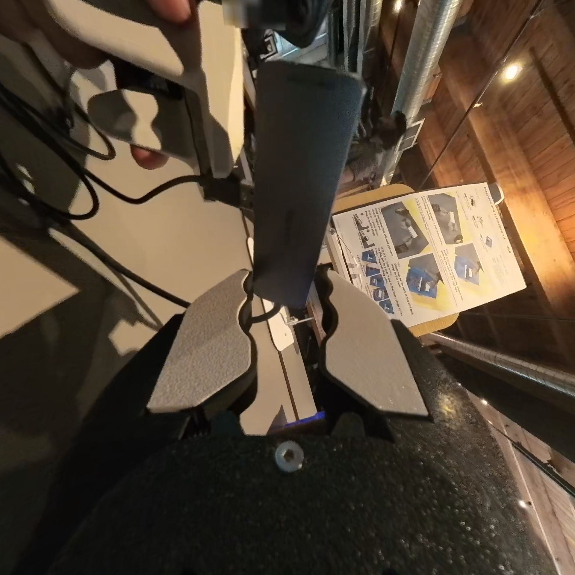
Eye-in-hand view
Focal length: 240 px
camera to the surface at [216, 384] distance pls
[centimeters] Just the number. 7
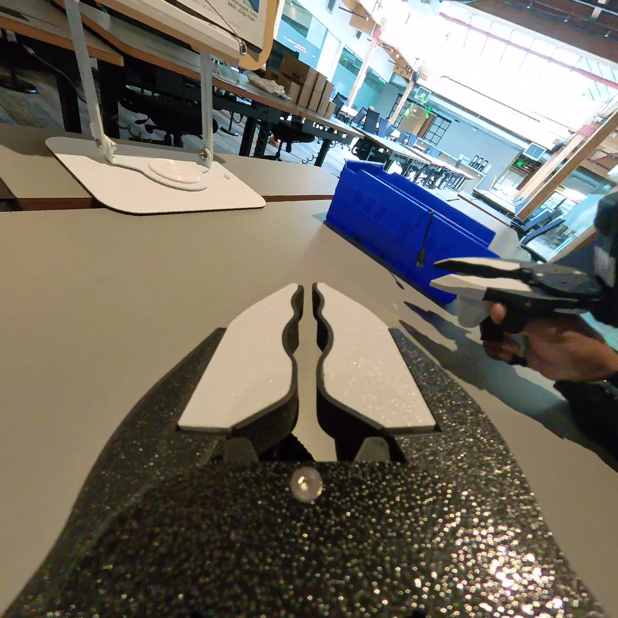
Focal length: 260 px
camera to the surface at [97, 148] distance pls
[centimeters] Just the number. 32
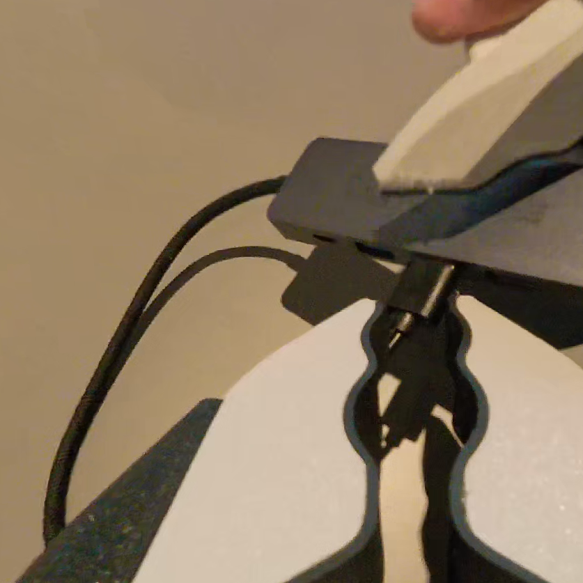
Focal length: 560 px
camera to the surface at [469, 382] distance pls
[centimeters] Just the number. 9
